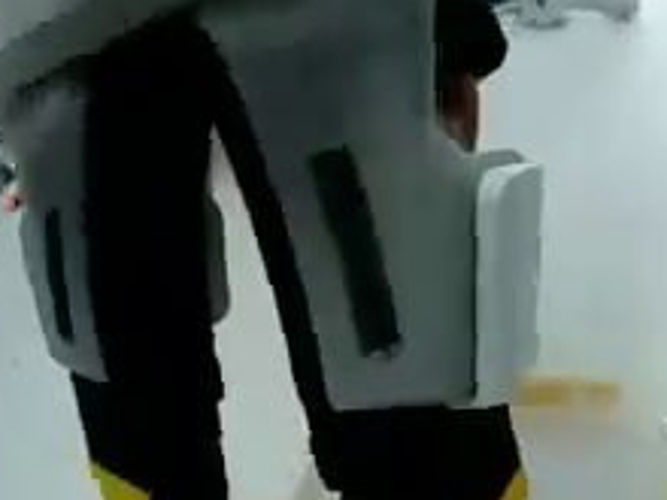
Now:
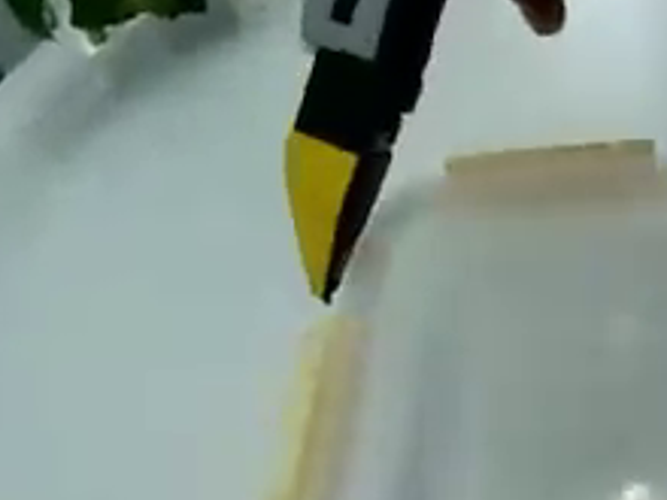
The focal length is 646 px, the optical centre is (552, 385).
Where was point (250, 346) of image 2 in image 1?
[244, 477]
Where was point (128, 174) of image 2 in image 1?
hidden
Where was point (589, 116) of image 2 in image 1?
[607, 281]
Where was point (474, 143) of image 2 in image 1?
hidden
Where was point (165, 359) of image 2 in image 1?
hidden
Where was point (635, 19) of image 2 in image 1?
out of view
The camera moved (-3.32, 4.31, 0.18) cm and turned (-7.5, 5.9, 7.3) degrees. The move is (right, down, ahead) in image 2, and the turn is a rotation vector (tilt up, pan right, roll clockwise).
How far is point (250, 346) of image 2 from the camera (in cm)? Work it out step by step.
In image 1: (244, 477)
Lens distortion: too large to triangulate
Depth ≈ 25.4 cm
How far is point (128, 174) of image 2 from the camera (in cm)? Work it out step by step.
In image 1: hidden, so can't triangulate
Depth ≈ 36.2 cm
